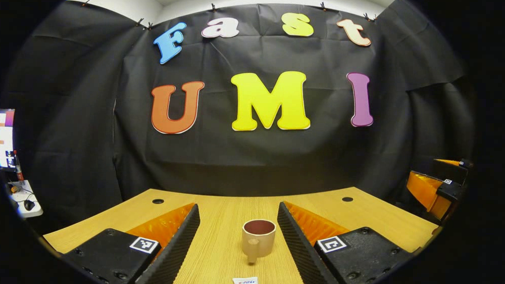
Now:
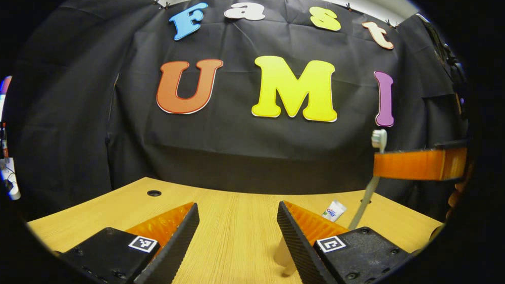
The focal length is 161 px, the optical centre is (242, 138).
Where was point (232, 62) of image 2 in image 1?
[212, 82]
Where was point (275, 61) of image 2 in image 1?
[249, 78]
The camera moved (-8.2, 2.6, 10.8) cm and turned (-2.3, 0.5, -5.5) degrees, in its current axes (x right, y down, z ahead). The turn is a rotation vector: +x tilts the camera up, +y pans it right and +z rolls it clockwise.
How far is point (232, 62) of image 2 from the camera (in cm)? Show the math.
In image 1: (212, 82)
Lens distortion: too large to triangulate
Depth by eye ~ 65.3 cm
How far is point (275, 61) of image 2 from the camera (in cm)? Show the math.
In image 1: (249, 78)
Lens distortion: too large to triangulate
Depth by eye ~ 61.7 cm
